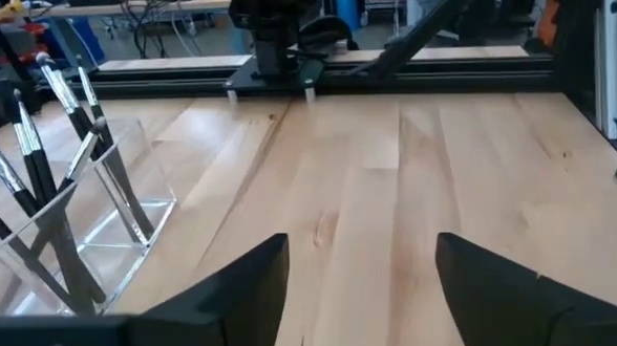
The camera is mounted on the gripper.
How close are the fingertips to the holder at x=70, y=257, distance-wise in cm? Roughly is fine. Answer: 19
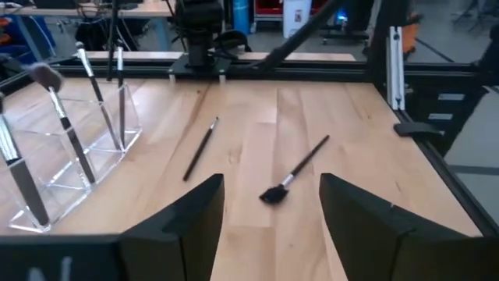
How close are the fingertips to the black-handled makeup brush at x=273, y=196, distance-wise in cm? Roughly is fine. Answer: 17
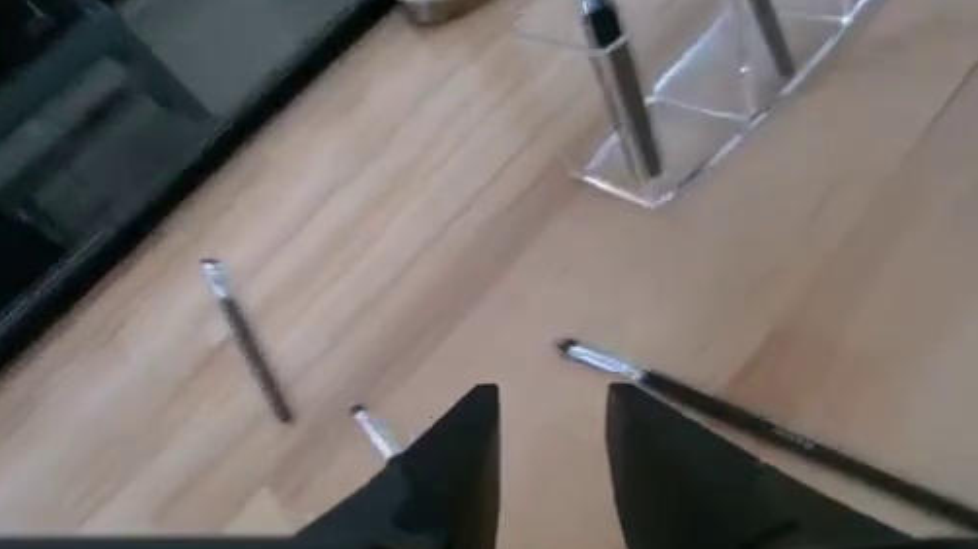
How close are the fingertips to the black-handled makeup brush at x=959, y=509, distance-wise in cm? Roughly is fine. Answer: 13
